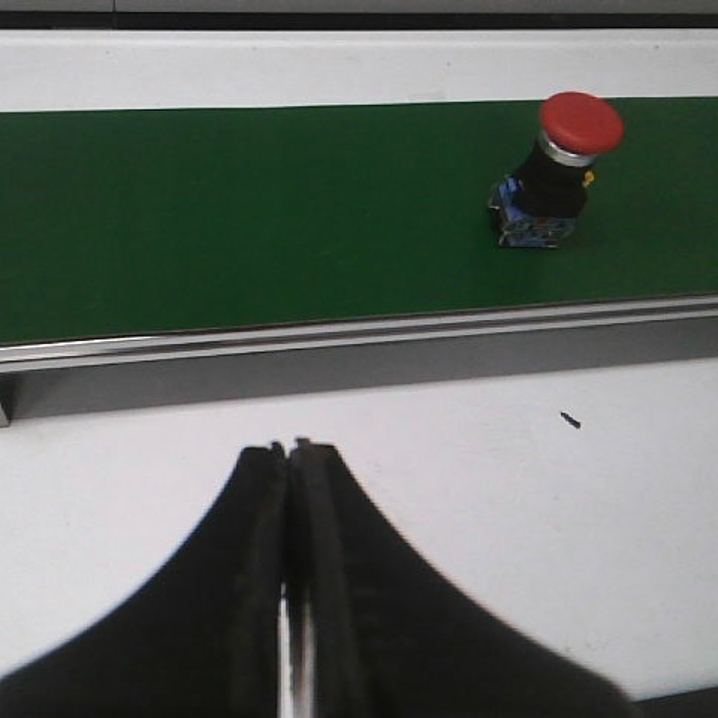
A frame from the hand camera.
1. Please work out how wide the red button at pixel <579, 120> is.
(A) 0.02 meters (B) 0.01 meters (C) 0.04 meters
(C)
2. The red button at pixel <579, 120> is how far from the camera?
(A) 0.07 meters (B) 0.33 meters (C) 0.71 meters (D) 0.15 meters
(B)
